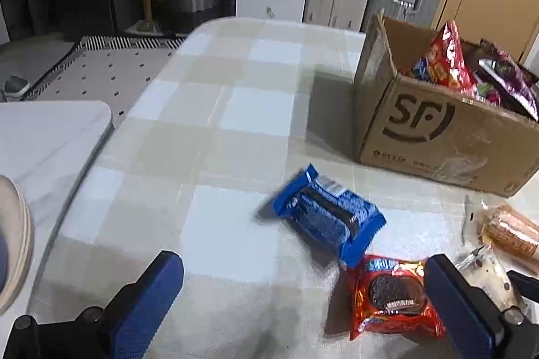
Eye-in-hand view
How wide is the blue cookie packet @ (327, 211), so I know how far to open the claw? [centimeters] 5.1 cm, roughly.
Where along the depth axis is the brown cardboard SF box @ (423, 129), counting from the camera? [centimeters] I'd estimate 25.8 cm.
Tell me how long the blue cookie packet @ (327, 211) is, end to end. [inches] Estimated 3.3 in.
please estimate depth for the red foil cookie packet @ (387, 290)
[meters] Roughly 0.191 m from the viewpoint.
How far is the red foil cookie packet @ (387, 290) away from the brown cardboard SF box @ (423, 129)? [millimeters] approx 153 mm
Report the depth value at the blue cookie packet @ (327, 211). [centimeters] I'd say 21.9 cm.
